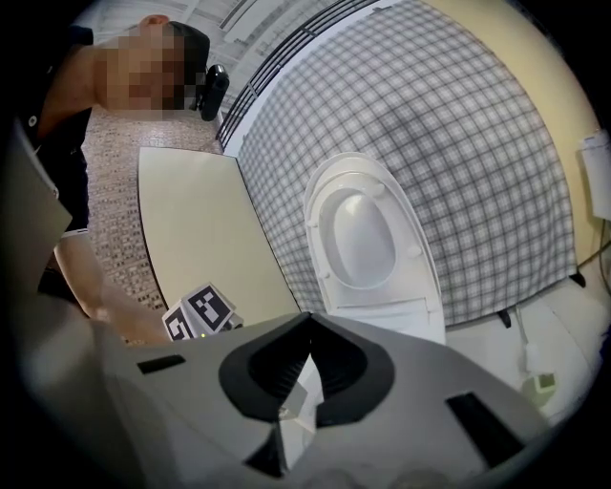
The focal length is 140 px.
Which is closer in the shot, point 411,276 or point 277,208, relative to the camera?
point 411,276

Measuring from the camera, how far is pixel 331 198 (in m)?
0.468

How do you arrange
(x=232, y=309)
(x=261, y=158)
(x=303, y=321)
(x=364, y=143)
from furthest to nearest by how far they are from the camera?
(x=261, y=158) > (x=364, y=143) > (x=232, y=309) > (x=303, y=321)

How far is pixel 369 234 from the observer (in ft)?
1.466

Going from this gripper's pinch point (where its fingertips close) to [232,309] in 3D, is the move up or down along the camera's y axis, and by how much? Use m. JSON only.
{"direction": "down", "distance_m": 0.050}

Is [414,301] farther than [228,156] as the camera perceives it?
No

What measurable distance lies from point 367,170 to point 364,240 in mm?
219

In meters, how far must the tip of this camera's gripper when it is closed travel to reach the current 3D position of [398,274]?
0.355

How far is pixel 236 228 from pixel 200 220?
0.905 feet

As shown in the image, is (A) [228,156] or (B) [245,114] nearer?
(A) [228,156]

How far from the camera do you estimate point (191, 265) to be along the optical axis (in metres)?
0.730

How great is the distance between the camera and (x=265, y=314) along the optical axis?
100.8 centimetres

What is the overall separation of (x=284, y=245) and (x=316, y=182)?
66.7 cm

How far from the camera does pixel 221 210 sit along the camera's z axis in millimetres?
990

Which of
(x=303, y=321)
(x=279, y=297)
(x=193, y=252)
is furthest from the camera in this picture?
(x=279, y=297)

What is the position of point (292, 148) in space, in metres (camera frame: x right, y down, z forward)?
(-0.088, -0.561, 0.768)

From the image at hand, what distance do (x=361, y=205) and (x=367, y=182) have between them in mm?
91

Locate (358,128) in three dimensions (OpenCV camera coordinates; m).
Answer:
(0.227, -0.510, 0.525)

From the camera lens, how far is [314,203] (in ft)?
1.649

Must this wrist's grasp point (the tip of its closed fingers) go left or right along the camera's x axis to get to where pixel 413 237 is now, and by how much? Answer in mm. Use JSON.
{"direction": "right", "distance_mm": 279}

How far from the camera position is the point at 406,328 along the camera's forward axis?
304 mm

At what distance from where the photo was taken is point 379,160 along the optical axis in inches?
20.78

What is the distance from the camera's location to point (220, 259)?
2.906 feet

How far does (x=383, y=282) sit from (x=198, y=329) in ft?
1.384

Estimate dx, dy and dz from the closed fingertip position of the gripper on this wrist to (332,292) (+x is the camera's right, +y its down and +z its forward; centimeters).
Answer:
(9.9, 12.9, 40.0)

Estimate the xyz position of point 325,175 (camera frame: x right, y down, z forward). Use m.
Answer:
(0.065, -0.249, 0.502)

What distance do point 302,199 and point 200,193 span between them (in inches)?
30.03
